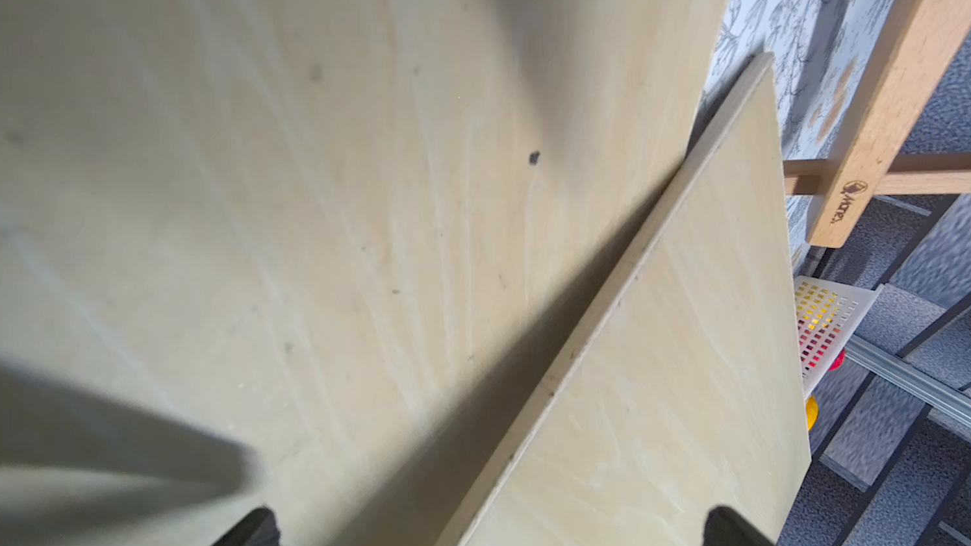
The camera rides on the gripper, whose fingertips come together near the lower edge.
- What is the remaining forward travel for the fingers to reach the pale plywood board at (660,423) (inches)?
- ~3.3 inches
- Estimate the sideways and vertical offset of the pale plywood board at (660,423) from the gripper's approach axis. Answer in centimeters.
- 7.6 centimeters right, then 5.4 centimeters down
